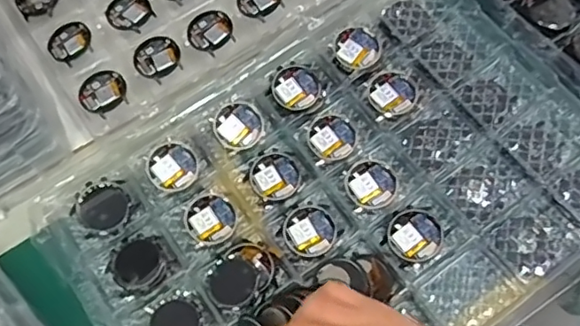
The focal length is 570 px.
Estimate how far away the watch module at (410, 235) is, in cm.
47.3
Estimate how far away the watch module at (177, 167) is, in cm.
50.2
